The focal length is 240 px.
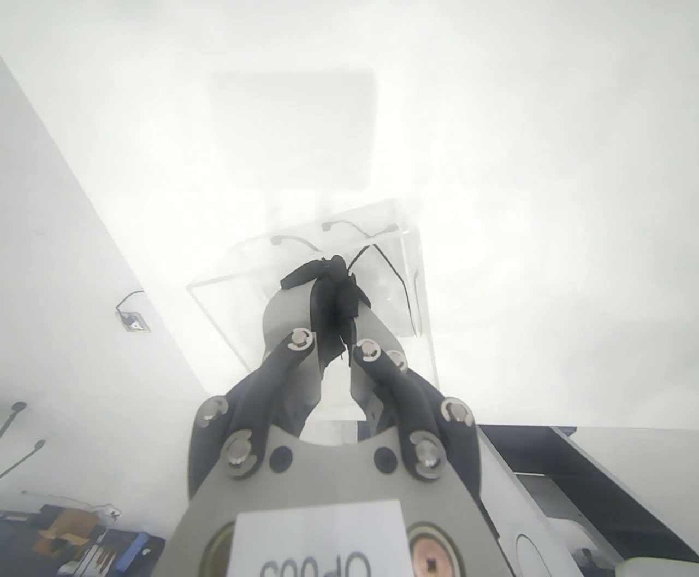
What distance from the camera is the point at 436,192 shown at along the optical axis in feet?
0.370

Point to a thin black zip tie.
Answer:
(391, 267)

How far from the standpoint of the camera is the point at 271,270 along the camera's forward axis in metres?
0.141

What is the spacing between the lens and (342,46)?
8.9cm

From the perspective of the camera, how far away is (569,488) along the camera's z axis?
0.555 meters

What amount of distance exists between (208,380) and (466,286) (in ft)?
0.683

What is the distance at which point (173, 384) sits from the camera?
138.3 centimetres

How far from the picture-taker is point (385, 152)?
10.6 cm

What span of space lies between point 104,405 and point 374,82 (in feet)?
7.417

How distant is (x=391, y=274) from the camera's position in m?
0.137

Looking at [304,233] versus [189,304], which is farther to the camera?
[189,304]

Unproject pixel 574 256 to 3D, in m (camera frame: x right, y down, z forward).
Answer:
(0.122, -0.015, 0.125)

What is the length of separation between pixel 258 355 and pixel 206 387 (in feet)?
0.235

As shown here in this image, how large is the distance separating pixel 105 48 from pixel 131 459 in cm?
291.5

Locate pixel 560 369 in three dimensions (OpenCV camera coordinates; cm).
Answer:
(15.5, 5.7, 16.8)

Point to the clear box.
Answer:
[404, 230]

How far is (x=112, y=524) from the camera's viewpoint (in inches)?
124.74

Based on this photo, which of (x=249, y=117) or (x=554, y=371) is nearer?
(x=249, y=117)
